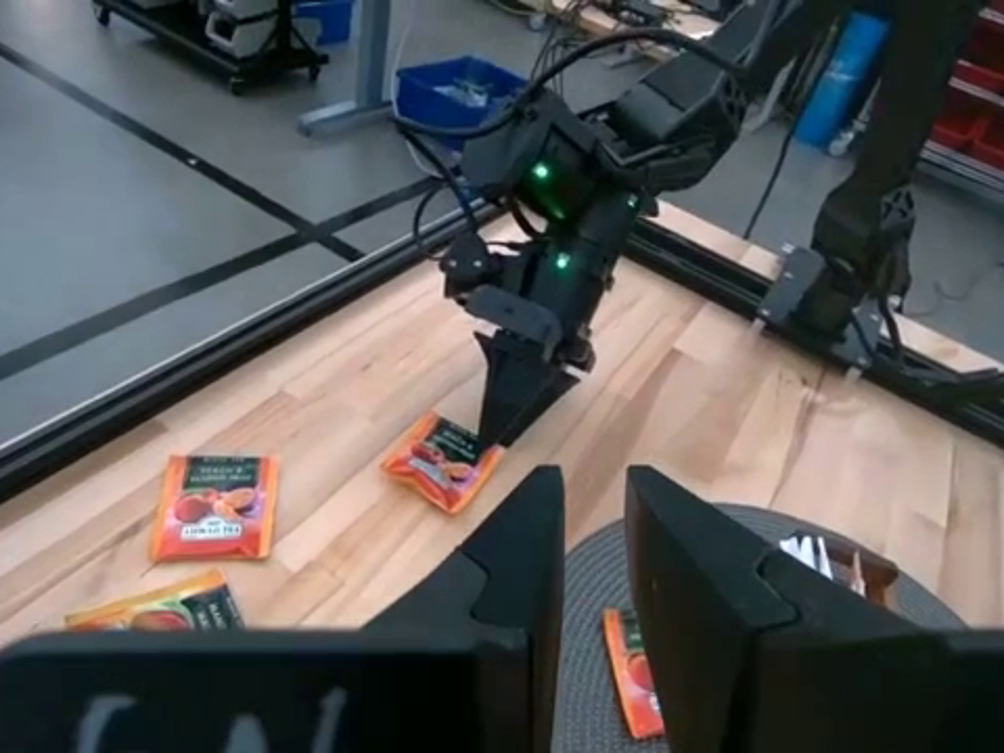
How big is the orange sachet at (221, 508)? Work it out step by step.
Physical size ≈ 6.4 cm
Edge pixels: (160, 508), (272, 508)
Size in pixels = 272 - 160 = 112 px
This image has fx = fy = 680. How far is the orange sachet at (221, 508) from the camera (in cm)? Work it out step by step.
Depth = focal length * physical size / size in pixels = 680 * 6.4 / 112 = 38.9 cm
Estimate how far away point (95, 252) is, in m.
1.86
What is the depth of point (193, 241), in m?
2.00
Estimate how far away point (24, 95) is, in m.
2.38
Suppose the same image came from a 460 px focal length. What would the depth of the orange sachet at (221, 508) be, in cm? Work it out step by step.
Depth = focal length * physical size / size in pixels = 460 * 6.4 / 112 = 26.3 cm
